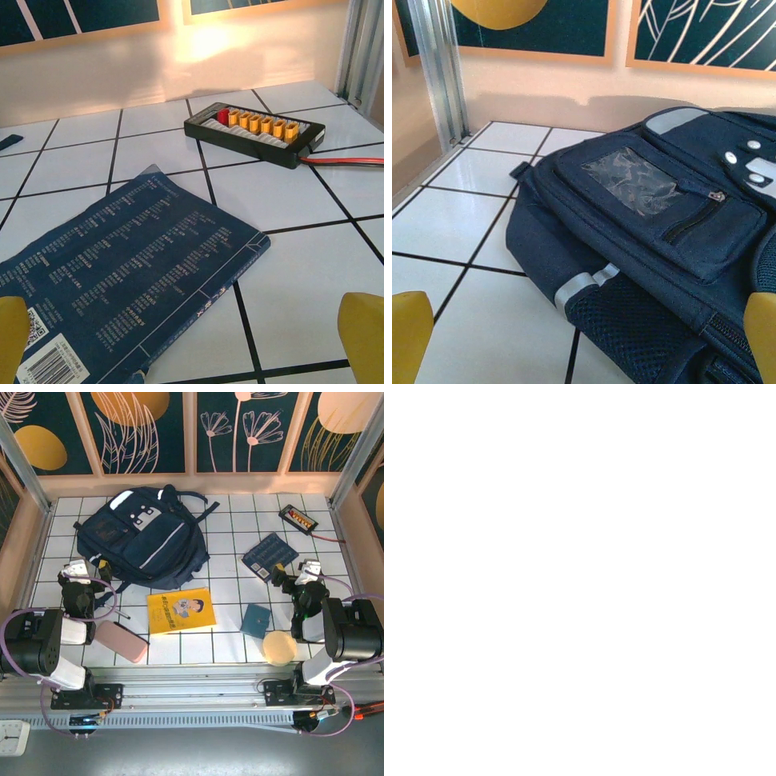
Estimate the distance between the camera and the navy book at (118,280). Roughly 209 mm from the viewpoint.
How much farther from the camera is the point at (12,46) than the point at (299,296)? The point at (12,46) is 210 mm farther back.
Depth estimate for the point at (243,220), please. The point at (243,220) sits about 259 mm away.
